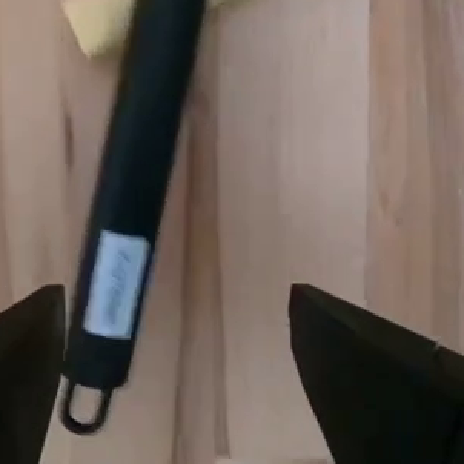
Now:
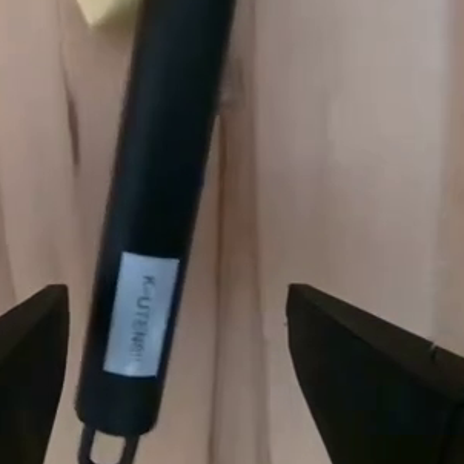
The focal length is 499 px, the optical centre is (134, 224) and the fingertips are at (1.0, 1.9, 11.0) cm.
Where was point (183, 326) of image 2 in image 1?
[152, 297]
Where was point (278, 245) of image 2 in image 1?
[237, 240]
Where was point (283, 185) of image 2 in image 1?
[240, 191]
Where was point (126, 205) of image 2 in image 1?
[107, 197]
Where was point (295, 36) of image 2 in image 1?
[249, 72]
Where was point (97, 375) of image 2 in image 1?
[79, 336]
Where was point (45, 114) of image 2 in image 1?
[45, 128]
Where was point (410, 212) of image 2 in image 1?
[343, 216]
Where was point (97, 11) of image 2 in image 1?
[92, 45]
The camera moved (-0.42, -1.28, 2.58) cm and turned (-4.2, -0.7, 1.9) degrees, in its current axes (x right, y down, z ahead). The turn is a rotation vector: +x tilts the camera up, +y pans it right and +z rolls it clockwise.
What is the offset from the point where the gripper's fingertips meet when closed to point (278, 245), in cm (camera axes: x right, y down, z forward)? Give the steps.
Match in image 1: (237, 240)
Lens distortion: small
Without the rotation = (237, 240) rotated by (4.2, 0.7, -1.9) degrees = (243, 200)
Shift in y = 200 - 245 = -45 px
Pixels from centre = 200 - 224 = -24 px
Depth = (focal length × move down - pixels from centre × move ahead) / shift = (499 × (-1.28) - (-24) × 2.58) / (-45) = (-638.72 - (-61.92)) / (-45) = -576.8 / (-45) = 12.8 cm
Right of the camera = (x - centre x) × depth / focal length = (278 - 134) × 12.8 / 499 = 3.7 cm
Down from the camera = (y - centre y) × depth / focal length = (245 - 224) × 12.8 / 499 = 0.5 cm
From the fingertips = (right, down, depth) - fingertips = (3.7, 0.5, 12.8) - (1.0, 1.9, 11.0) = (2.7, -1.4, 1.8) cm
Between the fingers? no
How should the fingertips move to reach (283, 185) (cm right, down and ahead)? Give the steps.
Match in image 1: (240, 191)
Lens distortion: small
Without the rotation = (240, 191) rotated by (4.2, 0.7, -1.9) degrees = (245, 150)
Shift in x = 245 - 283 = -38 px
Pixels from centre = 245 - 134 = 111 px
Depth = (focal length × move right - pixels from centre × move ahead) / shift = (499 × (-0.42) - 111 × 2.58) / (-38) = (-209.58 - 286.38) / (-38) = -495.96 / (-38) = 13.1 cm
Right of the camera = (x - centre x) × depth / focal length = (283 - 134) × 13.1 / 499 = 3.9 cm
Down from the camera = (y - centre y) × depth / focal length = (185 - 224) × 13.1 / 499 = -1.0 cm
From the fingertips = (right, down, depth) - fingertips = (3.9, -1.0, 13.1) - (1.0, 1.9, 11.0) = (2.9, -2.9, 2.1) cm
Between the fingers? no
